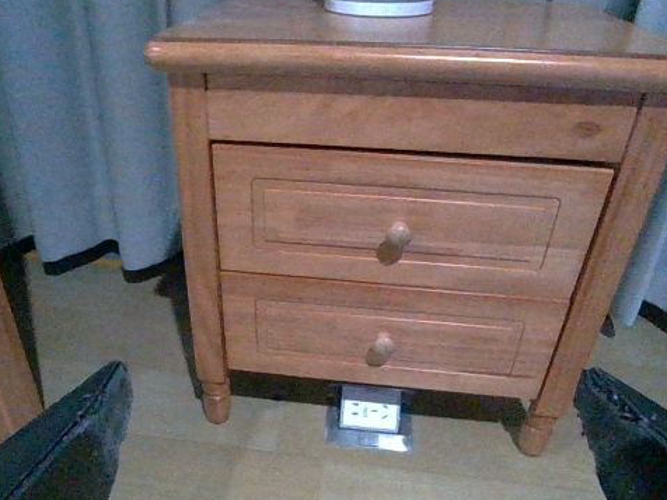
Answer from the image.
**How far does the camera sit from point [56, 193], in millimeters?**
From where the picture was taken, point [56, 193] is about 906 mm away.

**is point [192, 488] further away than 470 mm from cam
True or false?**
true

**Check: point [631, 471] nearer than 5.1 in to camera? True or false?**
true

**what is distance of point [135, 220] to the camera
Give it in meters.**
Relative to the camera, point [135, 220] sits at a depth of 0.933 m.

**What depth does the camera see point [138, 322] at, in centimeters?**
The distance from the camera to point [138, 322] is 89.3 cm.

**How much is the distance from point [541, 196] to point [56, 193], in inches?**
Taking depth into account, point [541, 196] and point [56, 193] are 29.9 in apart.

